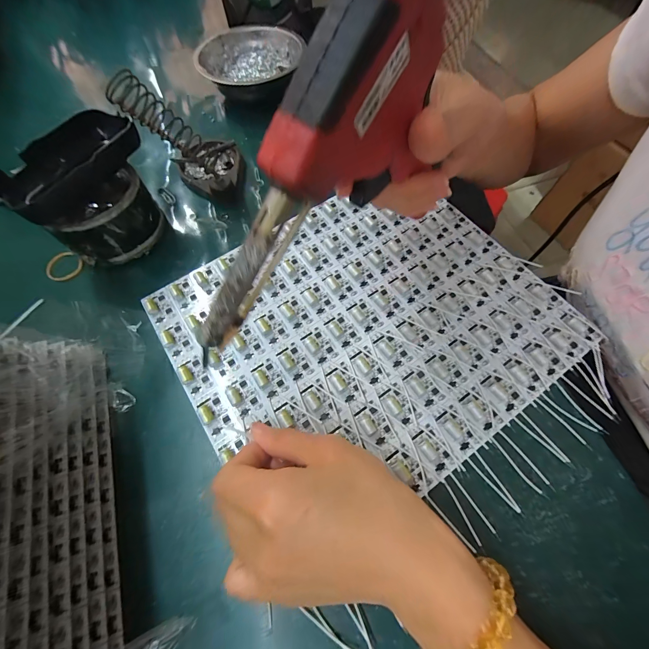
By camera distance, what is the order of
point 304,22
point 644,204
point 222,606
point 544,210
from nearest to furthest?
point 222,606, point 644,204, point 304,22, point 544,210

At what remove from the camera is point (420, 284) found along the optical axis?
0.24 meters

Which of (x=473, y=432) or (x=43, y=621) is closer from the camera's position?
(x=43, y=621)

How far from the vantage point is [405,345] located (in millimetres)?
224

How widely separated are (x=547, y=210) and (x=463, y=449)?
3.882ft

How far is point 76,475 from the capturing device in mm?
173

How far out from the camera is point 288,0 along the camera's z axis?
37.9 cm

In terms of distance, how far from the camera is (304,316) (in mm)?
234

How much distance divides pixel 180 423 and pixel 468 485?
20.1 centimetres

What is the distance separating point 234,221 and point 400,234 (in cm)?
16.0

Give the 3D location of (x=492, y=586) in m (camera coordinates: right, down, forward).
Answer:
(0.070, 0.110, 0.120)

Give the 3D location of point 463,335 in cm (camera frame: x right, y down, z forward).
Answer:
(10.9, 0.9, 22.7)

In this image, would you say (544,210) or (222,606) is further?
(544,210)

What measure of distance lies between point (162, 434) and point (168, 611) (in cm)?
10.0

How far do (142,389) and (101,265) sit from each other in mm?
124

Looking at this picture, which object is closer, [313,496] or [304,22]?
[313,496]

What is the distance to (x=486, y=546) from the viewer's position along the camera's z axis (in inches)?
6.81

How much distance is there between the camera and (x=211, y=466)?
194 millimetres

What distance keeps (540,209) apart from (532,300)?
3.476 ft

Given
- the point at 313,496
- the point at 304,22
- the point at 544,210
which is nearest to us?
the point at 313,496

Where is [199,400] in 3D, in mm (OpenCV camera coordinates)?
(-92, 56, 210)

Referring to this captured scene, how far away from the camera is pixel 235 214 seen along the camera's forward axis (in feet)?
0.93

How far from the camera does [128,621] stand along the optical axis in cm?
16.0
